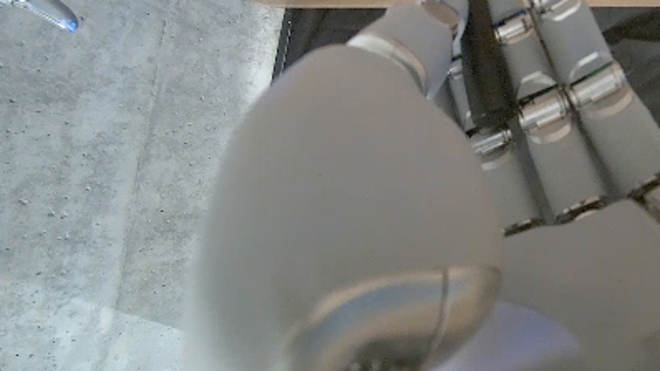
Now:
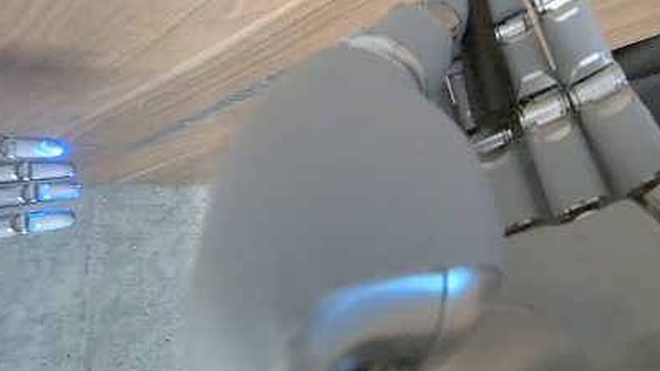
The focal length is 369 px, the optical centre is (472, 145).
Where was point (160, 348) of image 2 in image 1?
[208, 132]
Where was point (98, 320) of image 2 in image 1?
[164, 89]
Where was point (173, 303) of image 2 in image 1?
[224, 100]
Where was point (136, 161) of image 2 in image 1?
out of view
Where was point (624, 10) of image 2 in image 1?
out of view
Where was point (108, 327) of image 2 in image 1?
[171, 98]
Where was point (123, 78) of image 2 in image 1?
out of view
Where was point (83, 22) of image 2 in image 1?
out of view
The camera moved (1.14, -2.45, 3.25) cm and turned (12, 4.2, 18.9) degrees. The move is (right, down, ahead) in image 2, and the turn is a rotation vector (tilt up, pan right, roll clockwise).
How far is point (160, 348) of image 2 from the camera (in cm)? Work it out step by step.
Match in image 1: (208, 132)
Lens distortion: small, but non-square pixels can throw off triangulation
Depth by eye ≈ 75.3 cm
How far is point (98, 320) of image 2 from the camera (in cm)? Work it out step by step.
Match in image 1: (164, 89)
Lens distortion: small, but non-square pixels can throw off triangulation
Depth by eye ≈ 68.4 cm
